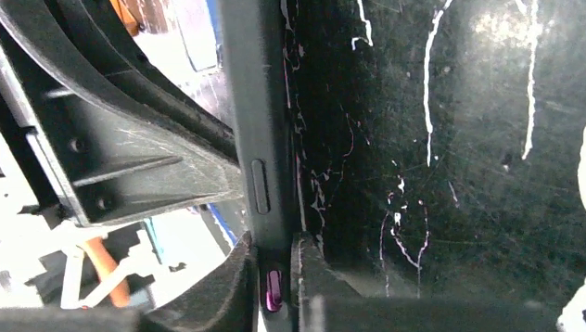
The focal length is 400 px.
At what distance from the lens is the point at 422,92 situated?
0.107 meters

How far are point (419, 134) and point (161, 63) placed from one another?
0.367 meters

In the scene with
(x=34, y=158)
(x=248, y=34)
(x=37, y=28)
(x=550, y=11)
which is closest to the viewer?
(x=550, y=11)

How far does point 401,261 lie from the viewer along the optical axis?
13.9cm

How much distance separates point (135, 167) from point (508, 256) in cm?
14.9

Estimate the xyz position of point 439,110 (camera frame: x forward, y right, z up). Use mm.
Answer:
(103, 38, 14)

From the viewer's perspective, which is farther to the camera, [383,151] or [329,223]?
[329,223]

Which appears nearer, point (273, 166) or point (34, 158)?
point (273, 166)

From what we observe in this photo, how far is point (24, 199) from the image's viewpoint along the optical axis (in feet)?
0.584

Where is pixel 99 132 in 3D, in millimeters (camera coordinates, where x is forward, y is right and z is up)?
(180, -86, 15)

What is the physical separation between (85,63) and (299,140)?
95mm

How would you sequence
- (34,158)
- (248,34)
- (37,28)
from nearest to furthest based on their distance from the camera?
(248,34) → (37,28) → (34,158)

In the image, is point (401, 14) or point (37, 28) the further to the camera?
point (37, 28)

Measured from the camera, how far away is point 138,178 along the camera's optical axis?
189 millimetres

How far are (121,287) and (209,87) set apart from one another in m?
1.471

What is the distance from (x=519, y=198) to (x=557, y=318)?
0.029 m

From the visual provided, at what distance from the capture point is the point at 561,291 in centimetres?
8.6

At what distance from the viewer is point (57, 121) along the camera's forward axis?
17.2cm

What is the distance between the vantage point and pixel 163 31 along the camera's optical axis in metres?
0.365

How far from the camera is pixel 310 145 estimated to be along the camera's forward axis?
6.86 inches

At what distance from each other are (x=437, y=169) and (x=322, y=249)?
0.100 m

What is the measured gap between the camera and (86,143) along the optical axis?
7.18 inches

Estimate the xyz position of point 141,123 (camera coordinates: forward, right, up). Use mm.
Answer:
(171, -64, 18)
